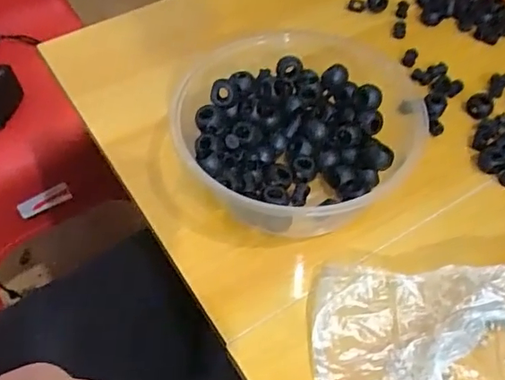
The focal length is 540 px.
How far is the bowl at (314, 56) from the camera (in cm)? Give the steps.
Edges: (170, 130), (429, 132)
Actual size ≈ 16.0 cm
Size in pixels = √((429 − 170)² + (132 − 130)²) = 259 px
Depth = focal length × actual size / size in pixels = 540 × 16.0 / 259 = 33.4 cm
